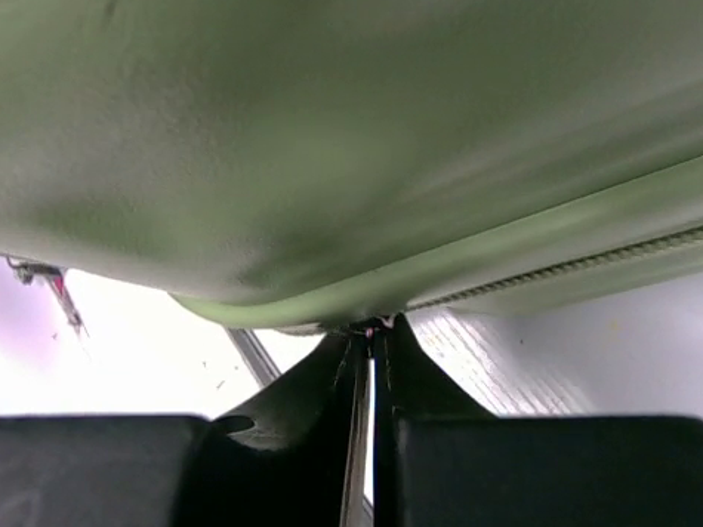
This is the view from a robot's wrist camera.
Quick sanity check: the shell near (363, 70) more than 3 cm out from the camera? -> yes
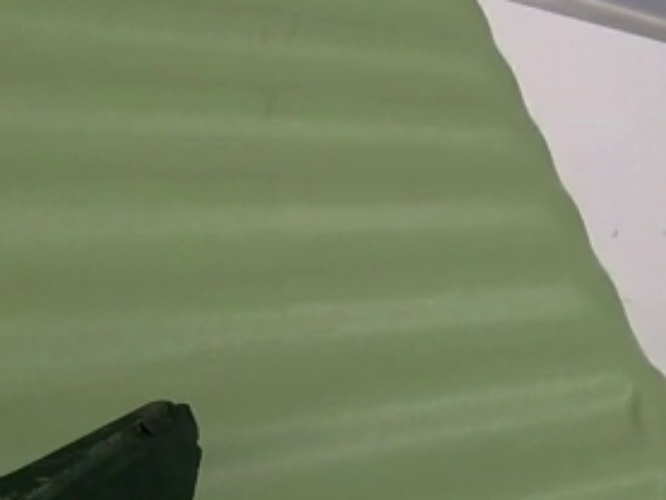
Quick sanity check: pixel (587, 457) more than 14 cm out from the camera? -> yes
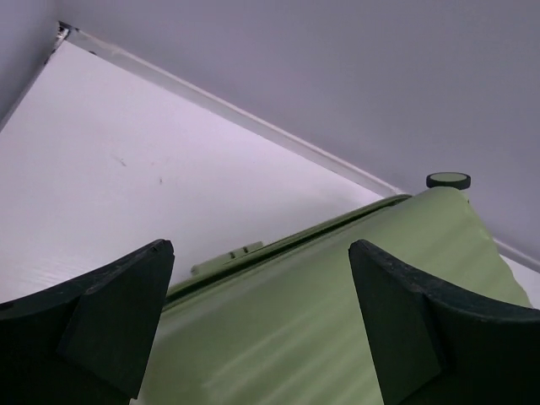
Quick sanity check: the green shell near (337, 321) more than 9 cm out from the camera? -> yes
